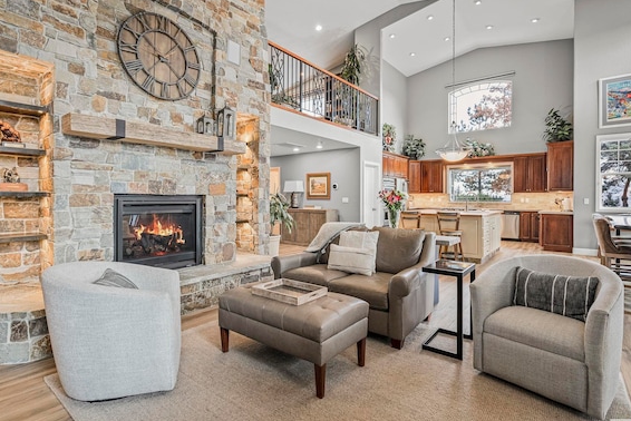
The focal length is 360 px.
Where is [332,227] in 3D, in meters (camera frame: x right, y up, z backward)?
(0.20, -0.19, -4.03)

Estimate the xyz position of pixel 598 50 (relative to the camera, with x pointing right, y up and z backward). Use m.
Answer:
(5.79, 3.28, -7.13)

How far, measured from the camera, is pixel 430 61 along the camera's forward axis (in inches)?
407

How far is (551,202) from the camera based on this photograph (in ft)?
30.4

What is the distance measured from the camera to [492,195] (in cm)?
1015

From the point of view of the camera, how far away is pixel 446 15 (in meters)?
7.94

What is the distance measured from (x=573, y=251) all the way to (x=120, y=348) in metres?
8.55

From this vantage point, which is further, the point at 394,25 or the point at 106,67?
the point at 394,25

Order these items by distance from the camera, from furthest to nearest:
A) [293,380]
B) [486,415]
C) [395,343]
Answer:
1. [395,343]
2. [293,380]
3. [486,415]

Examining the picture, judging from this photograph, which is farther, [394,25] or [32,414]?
[394,25]

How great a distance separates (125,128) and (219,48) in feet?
5.89

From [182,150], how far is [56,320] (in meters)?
2.37

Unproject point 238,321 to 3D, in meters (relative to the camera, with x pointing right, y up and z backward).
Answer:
(-0.58, -0.84, -2.74)

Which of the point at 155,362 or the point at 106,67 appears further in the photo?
the point at 106,67

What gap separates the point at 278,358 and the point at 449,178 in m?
9.28

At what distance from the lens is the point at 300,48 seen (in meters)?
8.88

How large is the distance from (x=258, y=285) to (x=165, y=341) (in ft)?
2.61

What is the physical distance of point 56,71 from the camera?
3134mm

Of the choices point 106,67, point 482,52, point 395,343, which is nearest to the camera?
point 395,343

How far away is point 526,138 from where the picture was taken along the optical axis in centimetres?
943

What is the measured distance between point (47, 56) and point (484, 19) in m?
8.64

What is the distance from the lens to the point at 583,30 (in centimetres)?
721

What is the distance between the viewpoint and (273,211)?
6.18m
